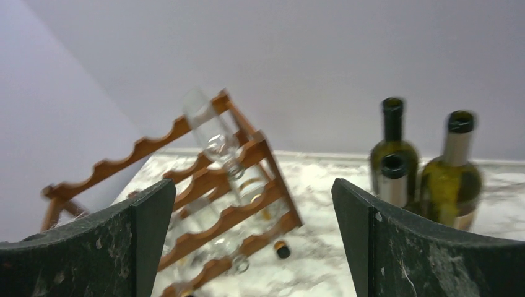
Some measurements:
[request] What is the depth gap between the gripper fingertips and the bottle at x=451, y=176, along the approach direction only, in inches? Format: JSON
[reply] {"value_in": 4.4}
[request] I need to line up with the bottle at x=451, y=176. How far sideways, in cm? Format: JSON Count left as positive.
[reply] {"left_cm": -24.6}
